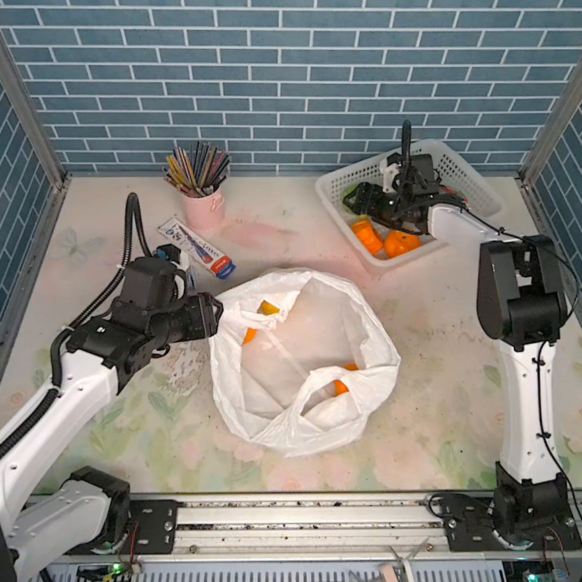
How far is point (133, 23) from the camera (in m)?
0.97
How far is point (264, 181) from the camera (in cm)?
123.0
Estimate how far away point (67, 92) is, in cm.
108.8
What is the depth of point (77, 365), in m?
0.54
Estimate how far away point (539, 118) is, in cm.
115.2
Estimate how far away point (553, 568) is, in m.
0.72
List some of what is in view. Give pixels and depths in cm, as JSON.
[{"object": "coloured pencils bunch", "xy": [200, 169], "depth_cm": 107.2}]
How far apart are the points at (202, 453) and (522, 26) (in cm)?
99.4
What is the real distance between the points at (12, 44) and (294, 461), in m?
0.95
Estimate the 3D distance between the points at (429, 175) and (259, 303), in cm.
38.0
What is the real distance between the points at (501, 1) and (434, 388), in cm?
72.9
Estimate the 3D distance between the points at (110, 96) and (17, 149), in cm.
24.0
